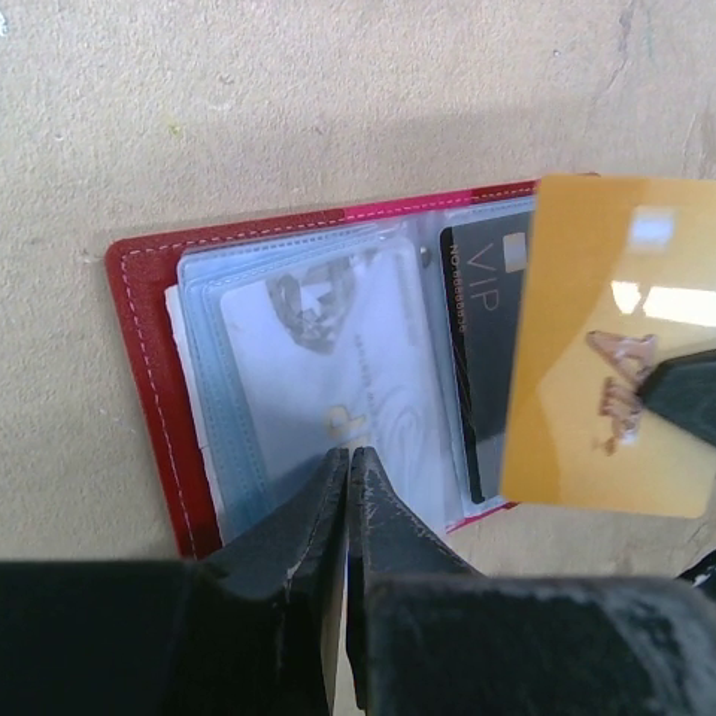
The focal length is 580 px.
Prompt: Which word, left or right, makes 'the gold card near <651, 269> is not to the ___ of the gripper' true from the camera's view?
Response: Left.

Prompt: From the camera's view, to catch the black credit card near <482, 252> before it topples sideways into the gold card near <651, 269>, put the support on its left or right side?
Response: Right.

